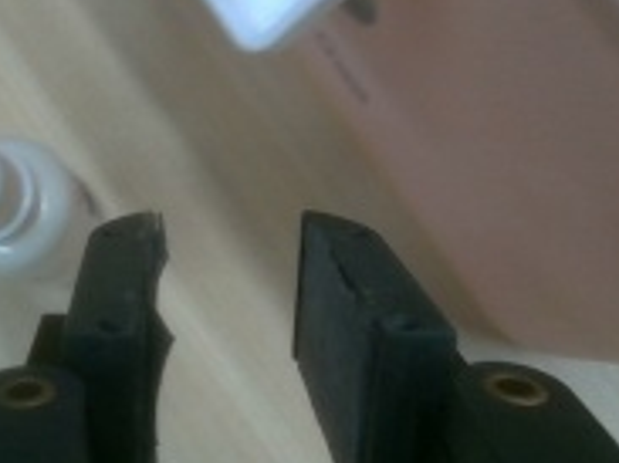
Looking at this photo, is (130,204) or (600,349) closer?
(600,349)

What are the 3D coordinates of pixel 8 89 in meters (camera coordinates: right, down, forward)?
(-0.087, -0.041, 0.201)

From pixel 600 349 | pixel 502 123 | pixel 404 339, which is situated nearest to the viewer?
pixel 404 339

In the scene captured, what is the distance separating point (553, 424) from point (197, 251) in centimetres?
14.3

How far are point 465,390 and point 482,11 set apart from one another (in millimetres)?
57

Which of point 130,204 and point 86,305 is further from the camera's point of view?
point 130,204

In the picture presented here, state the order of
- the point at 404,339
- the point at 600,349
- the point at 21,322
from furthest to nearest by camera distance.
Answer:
the point at 21,322 > the point at 600,349 > the point at 404,339

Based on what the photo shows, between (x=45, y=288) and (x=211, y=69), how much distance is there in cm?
7.8

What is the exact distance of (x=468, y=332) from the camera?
207 mm

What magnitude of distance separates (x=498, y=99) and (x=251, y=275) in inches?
3.86

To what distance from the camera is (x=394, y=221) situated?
20.8 cm

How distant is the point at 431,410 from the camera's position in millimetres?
75

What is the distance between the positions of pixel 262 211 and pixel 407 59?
0.248 feet

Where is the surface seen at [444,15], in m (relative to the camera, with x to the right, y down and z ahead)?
(0.020, -0.033, 0.117)

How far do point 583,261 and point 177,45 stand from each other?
0.126 m

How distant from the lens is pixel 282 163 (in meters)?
0.207

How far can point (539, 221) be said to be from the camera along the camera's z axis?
13.8 cm

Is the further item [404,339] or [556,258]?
[556,258]

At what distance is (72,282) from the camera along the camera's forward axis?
7.70 inches

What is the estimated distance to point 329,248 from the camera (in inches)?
3.54

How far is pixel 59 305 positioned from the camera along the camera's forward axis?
195 mm

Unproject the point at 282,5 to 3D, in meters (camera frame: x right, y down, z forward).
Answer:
(-0.004, -0.032, 0.105)

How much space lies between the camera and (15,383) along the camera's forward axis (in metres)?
0.067
